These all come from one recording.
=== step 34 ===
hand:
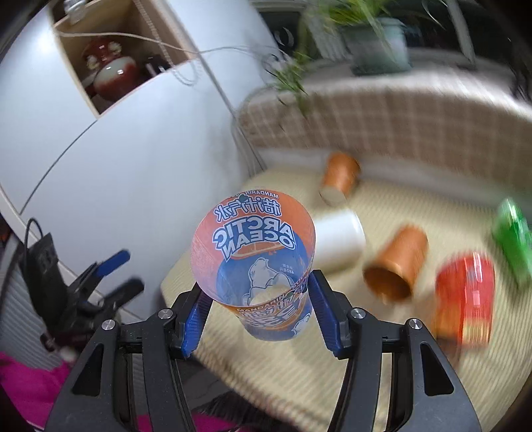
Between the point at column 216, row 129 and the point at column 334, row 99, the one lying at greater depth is the point at column 216, row 129.
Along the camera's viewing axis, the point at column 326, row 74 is 42.9 centimetres out.
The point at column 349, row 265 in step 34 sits 27.4 centimetres from the camera.
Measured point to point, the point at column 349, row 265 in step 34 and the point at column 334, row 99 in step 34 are 28.1 centimetres apart.
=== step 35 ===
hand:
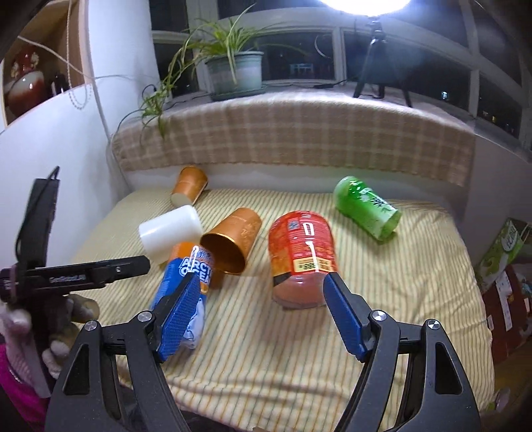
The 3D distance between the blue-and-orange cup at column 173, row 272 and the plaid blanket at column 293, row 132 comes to 31.1 centimetres.
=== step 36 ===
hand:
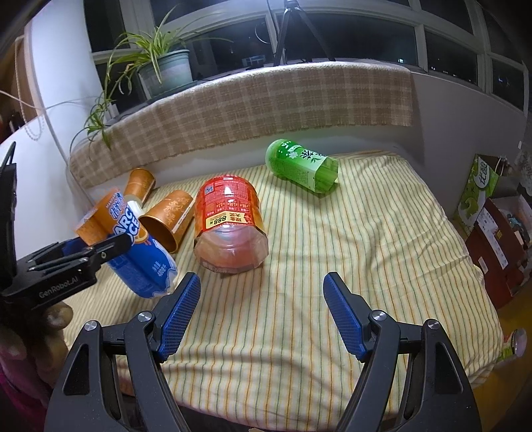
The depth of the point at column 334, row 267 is 21.5 centimetres.
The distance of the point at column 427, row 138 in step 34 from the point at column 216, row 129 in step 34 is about 50.4 centimetres.
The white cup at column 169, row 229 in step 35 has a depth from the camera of 28.8 centimetres.
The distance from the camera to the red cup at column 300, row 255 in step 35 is 20.1 centimetres.
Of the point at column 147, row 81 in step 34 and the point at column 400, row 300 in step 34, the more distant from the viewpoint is the point at column 147, row 81 in step 34.
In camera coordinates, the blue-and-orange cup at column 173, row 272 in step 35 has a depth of 21.6 centimetres.
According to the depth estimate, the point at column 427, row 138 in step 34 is 22.1 centimetres from the camera.
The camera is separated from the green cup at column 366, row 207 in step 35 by 29.1 centimetres.
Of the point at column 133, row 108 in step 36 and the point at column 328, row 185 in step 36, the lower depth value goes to the point at column 328, row 185 in step 36.
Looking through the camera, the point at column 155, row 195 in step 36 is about 43.4 centimetres away.
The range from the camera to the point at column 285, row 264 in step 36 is 23.4 centimetres.
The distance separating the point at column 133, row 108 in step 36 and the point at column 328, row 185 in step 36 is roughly 105.6 centimetres.
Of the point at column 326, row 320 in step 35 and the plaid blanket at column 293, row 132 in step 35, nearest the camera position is the point at column 326, row 320 in step 35.
